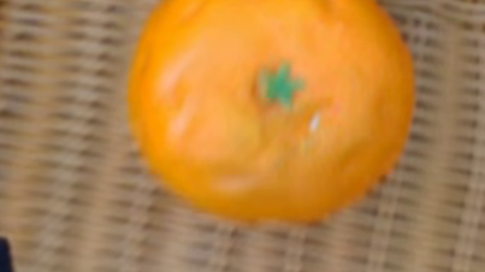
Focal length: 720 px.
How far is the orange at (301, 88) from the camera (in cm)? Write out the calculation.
True size ≈ 7.4 cm
Edge pixels: (128, 85), (413, 91)
Apparent size = sqrt((413 - 128)^2 + (91 - 85)^2) = 285 px
Depth = focal length * true size / apparent size = 720 * 7.4 / 285 = 18.7 cm
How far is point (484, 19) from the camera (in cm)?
23.6
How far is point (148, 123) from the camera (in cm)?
18.0
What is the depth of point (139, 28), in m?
0.23
